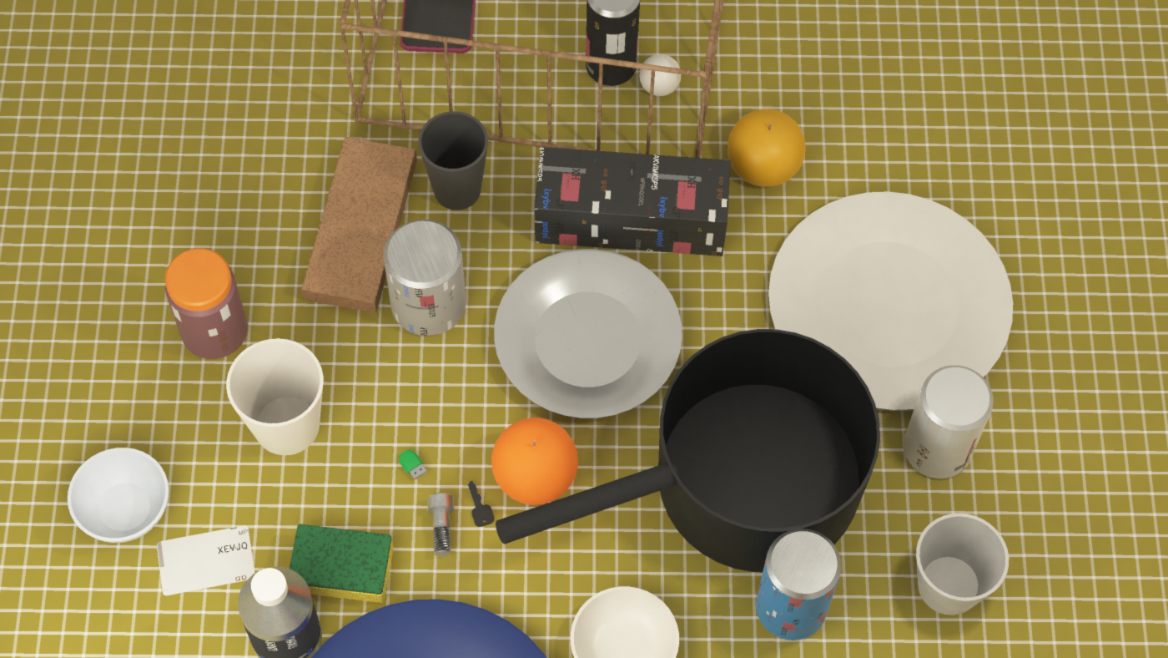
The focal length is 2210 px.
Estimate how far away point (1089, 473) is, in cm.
211.0
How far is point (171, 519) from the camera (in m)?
2.081
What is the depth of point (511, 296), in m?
2.167
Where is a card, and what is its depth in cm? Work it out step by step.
Pixel: (205, 560)
Edge pixels: (160, 569), (251, 551)
Size in pixels = √((251 − 160)² + (569 − 551)²) = 93 px
Real size ≈ 8.5 cm
Depth = focal length × real size ÷ size in pixels = 2210 × 8.5 ÷ 93 = 202.0 cm
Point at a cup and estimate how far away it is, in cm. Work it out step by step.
Pixel: (454, 158)
Edge pixels: (443, 205), (457, 111)
Size in pixels = √((457 − 443)² + (205 − 111)²) = 95 px
Real size ≈ 9.8 cm
Depth = focal length × real size ÷ size in pixels = 2210 × 9.8 ÷ 95 = 228.0 cm
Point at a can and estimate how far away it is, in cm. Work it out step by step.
Pixel: (425, 277)
Edge pixels: (387, 281), (463, 274)
Size in pixels = √((463 − 387)² + (281 − 274)²) = 76 px
Real size ≈ 7.1 cm
Depth = focal length × real size ÷ size in pixels = 2210 × 7.1 ÷ 76 = 206.5 cm
